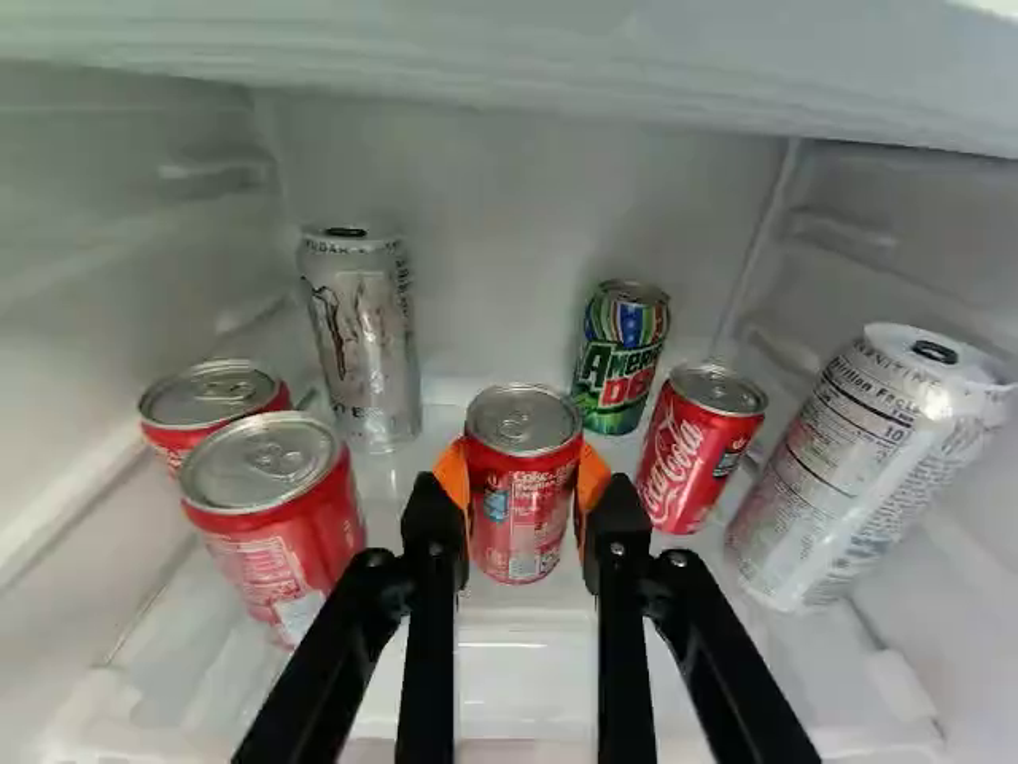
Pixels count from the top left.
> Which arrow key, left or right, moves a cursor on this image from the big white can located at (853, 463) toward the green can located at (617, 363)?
left
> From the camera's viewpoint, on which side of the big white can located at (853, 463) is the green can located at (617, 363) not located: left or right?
right
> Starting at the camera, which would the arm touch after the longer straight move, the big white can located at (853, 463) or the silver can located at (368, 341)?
the silver can
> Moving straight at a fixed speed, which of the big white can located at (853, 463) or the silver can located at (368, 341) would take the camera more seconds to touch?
the silver can
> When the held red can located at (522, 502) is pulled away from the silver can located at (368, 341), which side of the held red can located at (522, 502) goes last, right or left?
left
